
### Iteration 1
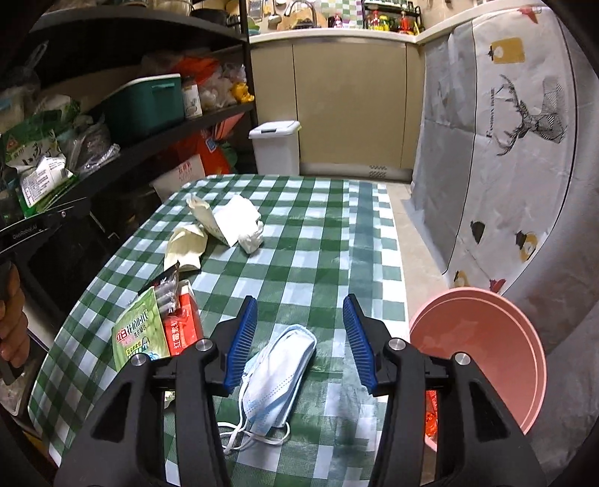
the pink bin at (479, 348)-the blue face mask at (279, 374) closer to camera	the blue face mask
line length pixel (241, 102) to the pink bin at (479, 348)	49.9in
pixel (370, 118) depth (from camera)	38.7in

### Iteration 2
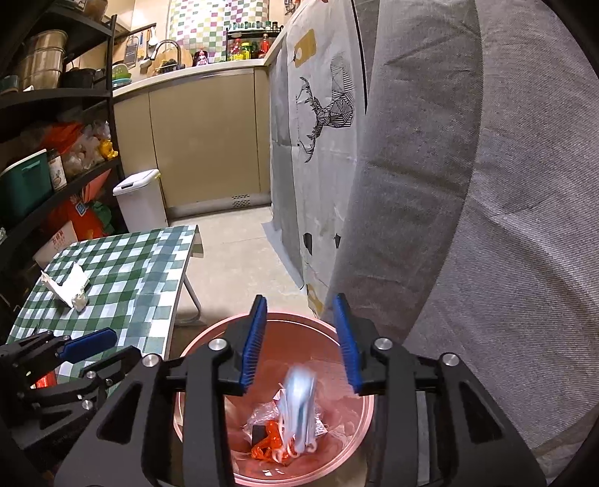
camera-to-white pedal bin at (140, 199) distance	32.9in
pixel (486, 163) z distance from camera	4.7in
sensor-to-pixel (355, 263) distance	9.8in

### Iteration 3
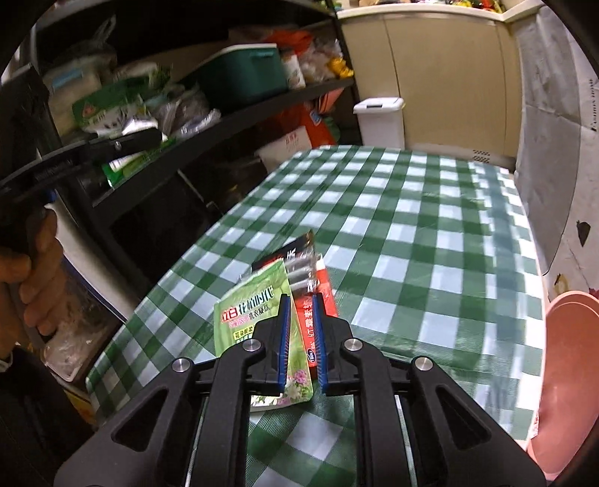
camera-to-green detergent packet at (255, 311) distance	7.8in
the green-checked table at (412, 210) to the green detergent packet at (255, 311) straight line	9.3in
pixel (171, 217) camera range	18.7in
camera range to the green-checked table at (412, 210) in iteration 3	11.1in

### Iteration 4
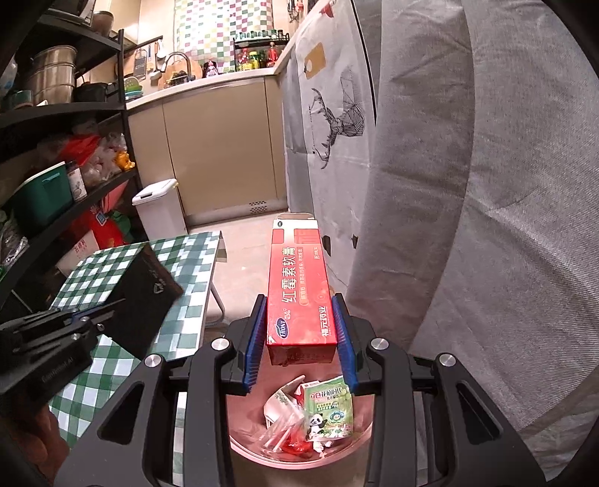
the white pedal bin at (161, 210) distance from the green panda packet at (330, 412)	40.5in
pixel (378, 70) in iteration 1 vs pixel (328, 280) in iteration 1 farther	pixel (378, 70) in iteration 1
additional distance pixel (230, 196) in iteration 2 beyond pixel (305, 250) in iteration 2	24.4in
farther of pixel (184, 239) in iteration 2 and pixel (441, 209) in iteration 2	pixel (184, 239) in iteration 2
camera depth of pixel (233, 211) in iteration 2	50.8in
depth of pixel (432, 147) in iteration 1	29.0in
